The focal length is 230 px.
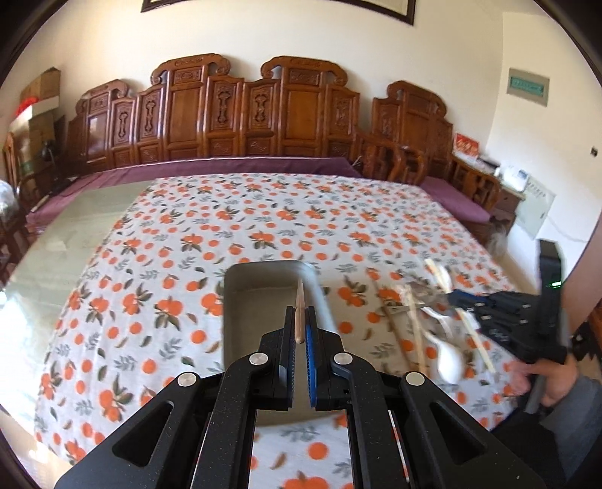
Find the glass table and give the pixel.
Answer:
[75, 218]

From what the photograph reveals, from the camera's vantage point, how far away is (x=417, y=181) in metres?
0.908

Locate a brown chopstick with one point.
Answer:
(299, 293)

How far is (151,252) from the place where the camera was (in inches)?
15.03

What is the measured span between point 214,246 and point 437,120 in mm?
1745

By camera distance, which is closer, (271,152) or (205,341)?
(205,341)

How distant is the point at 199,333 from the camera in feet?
0.900

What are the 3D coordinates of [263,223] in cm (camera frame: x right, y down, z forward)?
(-7.9, -7.1, 49.1)

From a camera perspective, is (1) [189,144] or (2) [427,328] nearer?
(2) [427,328]

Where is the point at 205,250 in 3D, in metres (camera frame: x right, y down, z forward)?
(-0.175, -0.010, 0.403)

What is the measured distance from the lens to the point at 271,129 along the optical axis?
3.960ft

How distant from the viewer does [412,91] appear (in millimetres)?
1147

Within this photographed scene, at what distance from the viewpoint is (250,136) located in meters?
1.208

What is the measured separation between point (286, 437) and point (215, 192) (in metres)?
0.587

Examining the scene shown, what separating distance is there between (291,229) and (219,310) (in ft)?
0.785

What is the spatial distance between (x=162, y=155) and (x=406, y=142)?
1599 mm

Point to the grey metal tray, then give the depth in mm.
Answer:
(240, 301), 323 mm

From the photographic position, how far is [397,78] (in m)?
1.129

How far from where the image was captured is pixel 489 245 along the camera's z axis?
4.603 ft
